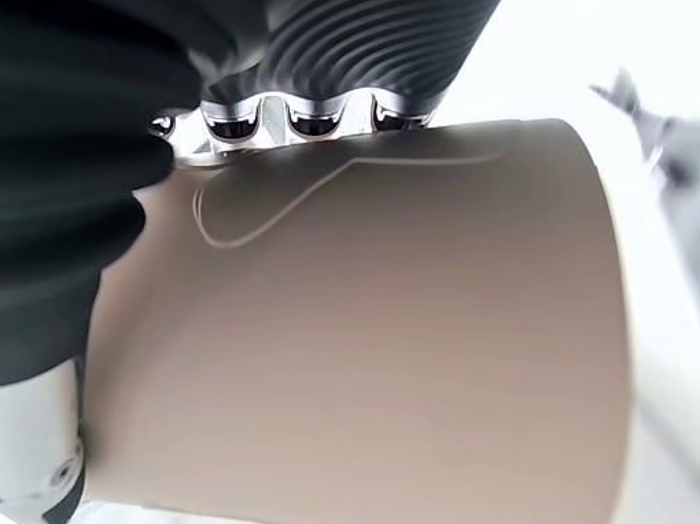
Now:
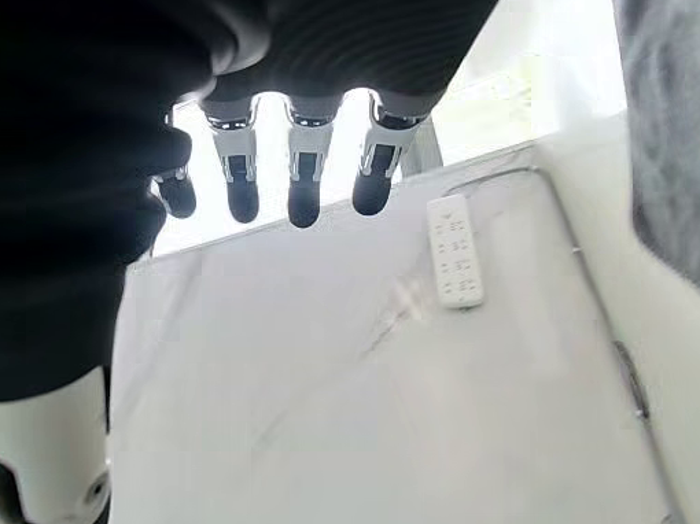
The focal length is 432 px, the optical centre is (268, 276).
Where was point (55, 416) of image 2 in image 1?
on the gripper
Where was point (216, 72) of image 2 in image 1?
on the gripper
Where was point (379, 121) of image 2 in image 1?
on the gripper
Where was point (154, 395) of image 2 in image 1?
out of view
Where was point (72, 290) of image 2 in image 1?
on the gripper
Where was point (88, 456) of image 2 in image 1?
on the gripper
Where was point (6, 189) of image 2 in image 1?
on the gripper
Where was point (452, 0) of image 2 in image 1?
on the gripper
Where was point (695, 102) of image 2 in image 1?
out of view
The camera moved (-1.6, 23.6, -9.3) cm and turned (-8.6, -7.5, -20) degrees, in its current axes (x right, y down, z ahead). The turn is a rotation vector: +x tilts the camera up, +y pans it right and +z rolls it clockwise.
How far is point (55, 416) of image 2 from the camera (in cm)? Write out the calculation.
Match in image 1: it moves with the camera, so can't triangulate
Estimated depth: about 6.2 cm
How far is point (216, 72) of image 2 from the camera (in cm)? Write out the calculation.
Match in image 1: it moves with the camera, so can't triangulate
Estimated depth: about 6.8 cm
